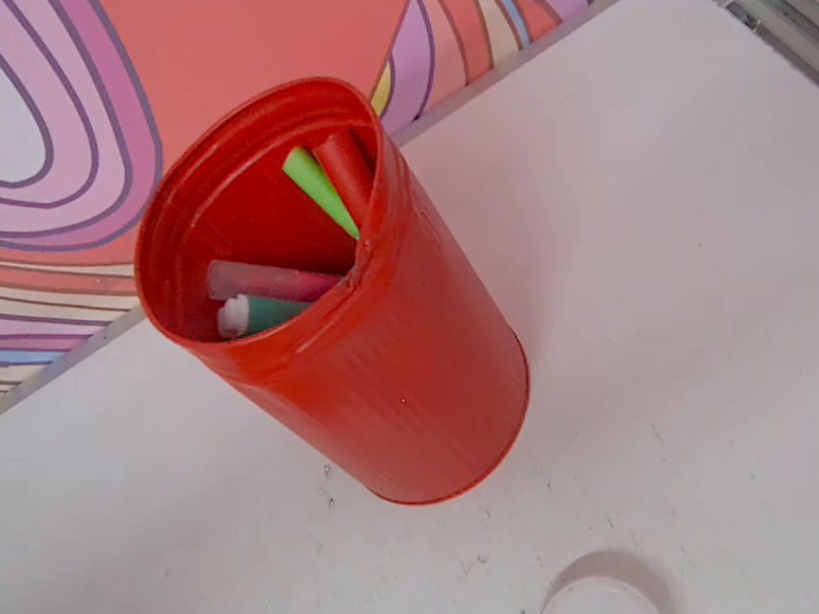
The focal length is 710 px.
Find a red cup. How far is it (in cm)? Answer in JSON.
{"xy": [392, 374], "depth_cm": 25.7}
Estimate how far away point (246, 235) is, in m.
0.307
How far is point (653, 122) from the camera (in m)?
0.404
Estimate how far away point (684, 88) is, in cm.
40.8
